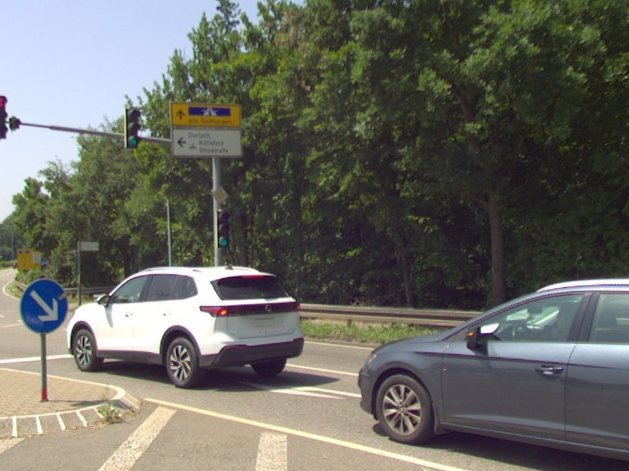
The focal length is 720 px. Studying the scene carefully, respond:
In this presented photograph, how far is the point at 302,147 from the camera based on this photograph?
23.9m

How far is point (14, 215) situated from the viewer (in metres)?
59.2

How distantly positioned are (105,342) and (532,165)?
12803 mm

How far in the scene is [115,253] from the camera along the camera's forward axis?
44.8 meters

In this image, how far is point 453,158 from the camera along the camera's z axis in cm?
1949

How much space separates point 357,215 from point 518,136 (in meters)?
7.40

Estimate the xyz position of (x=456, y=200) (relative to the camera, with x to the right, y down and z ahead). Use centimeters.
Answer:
(419, -101, 2211)

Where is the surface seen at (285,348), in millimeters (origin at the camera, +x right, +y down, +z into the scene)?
(-418, 1524, 9912)

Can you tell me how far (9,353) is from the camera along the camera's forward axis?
14.1m

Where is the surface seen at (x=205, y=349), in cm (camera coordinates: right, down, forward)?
(-145, 147, 939)

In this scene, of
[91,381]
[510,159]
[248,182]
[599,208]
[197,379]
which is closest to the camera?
[197,379]

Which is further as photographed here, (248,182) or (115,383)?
(248,182)

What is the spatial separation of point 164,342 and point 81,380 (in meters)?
1.24

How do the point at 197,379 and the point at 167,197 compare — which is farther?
the point at 167,197

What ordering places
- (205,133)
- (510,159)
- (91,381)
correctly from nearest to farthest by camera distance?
(91,381), (510,159), (205,133)

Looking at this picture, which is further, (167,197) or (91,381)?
(167,197)

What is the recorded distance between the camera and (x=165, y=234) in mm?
33814

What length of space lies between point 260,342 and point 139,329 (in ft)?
6.60

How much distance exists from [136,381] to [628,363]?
7158mm

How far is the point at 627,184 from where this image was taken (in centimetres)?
1875

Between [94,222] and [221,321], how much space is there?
127 ft

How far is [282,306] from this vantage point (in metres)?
10.0

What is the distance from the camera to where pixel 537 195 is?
18286mm
